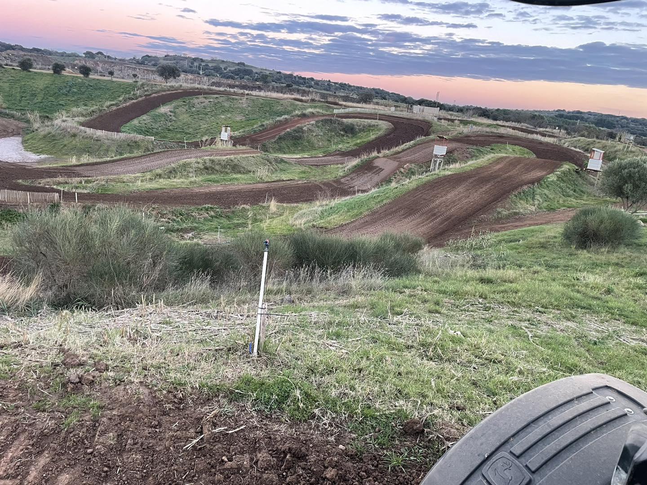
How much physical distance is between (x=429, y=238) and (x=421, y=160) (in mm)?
15946

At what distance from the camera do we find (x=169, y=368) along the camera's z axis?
13.5ft

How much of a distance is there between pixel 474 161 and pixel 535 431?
31322 millimetres

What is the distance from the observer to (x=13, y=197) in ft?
64.8

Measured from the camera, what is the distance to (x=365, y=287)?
896 cm

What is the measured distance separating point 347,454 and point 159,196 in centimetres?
2209

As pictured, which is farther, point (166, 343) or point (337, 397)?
point (166, 343)

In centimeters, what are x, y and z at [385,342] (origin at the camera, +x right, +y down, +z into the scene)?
(81, 131, 541)

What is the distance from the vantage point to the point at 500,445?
202 centimetres

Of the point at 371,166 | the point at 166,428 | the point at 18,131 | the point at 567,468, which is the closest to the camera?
the point at 567,468

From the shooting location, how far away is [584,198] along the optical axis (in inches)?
1097

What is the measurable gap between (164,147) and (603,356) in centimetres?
4051

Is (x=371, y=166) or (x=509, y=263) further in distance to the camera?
(x=371, y=166)

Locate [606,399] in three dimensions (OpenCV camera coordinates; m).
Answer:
(1.52, 0.84, 2.24)

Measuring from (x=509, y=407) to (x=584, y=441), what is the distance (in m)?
0.39

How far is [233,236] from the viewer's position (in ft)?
61.0

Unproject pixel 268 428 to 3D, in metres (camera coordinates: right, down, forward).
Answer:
(-0.45, 1.52, 3.40)

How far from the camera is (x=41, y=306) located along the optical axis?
7273 mm

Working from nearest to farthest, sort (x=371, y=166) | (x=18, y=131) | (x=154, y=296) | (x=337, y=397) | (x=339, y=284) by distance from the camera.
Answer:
(x=337, y=397) → (x=154, y=296) → (x=339, y=284) → (x=371, y=166) → (x=18, y=131)

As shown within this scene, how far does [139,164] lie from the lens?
29531mm

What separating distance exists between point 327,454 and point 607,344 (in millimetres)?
5295

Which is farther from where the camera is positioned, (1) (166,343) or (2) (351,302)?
(2) (351,302)

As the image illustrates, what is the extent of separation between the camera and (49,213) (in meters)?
9.36
